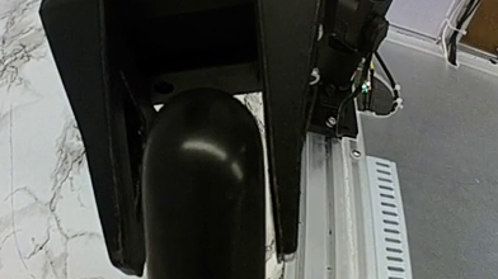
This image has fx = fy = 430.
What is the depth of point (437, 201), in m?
0.414
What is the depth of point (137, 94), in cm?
13.5
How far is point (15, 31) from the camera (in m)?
0.512
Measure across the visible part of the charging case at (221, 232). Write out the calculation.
Physical span ≈ 2.3 cm
Endpoints: (145, 234), (265, 232)
Span in the image = √((265 − 145)² + (234 − 232)²) = 120 px
